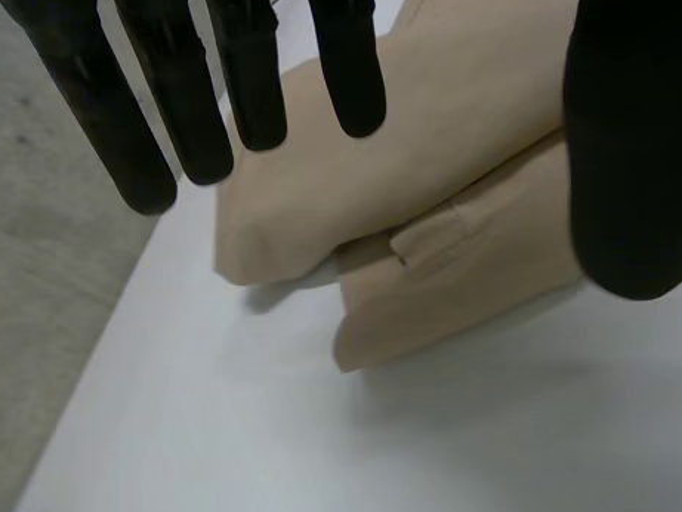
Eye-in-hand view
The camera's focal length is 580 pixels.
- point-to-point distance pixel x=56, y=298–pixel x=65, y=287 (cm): 1.3
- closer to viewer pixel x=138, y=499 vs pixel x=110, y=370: pixel x=138, y=499
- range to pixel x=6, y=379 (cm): 51.7
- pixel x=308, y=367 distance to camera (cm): 26.5
